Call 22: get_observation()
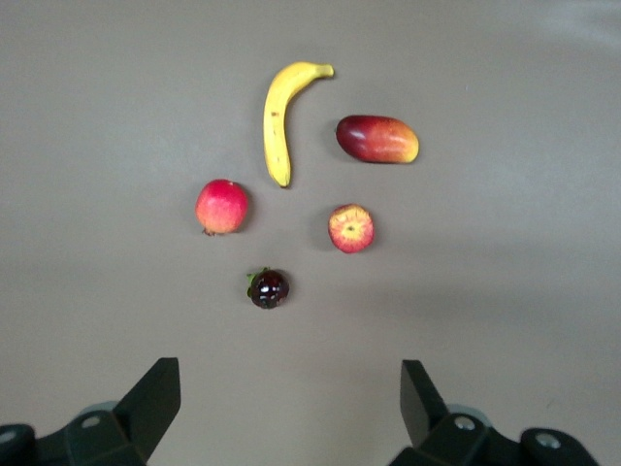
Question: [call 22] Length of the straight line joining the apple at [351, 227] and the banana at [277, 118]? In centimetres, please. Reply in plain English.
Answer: Taking depth into account, the apple at [351, 227] and the banana at [277, 118] are 19.2 centimetres apart.

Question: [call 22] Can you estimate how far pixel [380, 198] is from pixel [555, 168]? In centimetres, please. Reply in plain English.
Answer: Measured in 3D, the distance from pixel [555, 168] to pixel [380, 198] is 27.1 centimetres.

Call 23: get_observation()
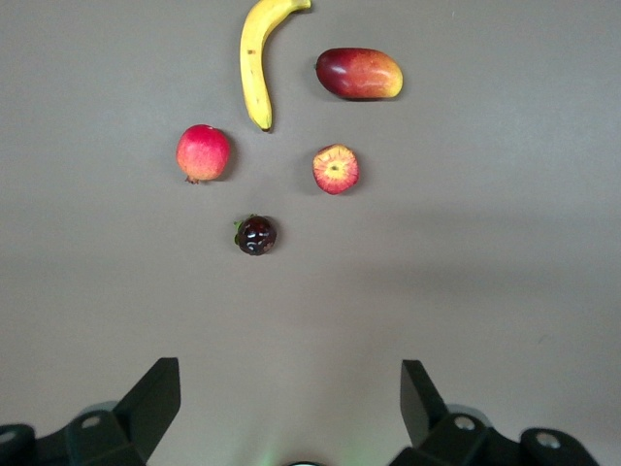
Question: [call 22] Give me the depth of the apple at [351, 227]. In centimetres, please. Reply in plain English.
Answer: Looking through the camera, the apple at [351, 227] is about 53.3 centimetres away.

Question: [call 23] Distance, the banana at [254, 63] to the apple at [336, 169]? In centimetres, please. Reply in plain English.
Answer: The vector from the banana at [254, 63] to the apple at [336, 169] has a length of 18.8 centimetres.

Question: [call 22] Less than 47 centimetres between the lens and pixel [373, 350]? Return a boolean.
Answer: False

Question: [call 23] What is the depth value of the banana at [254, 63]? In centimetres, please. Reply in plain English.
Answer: The banana at [254, 63] has a depth from the camera of 52.2 centimetres.

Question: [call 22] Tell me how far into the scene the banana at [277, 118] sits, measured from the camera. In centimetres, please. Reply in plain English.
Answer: Looking through the camera, the banana at [277, 118] is about 54.4 centimetres away.

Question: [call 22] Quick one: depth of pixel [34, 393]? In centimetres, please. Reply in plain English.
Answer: Pixel [34, 393] appears at a camera distance of 64.7 centimetres.

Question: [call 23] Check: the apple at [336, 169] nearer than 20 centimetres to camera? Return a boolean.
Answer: False

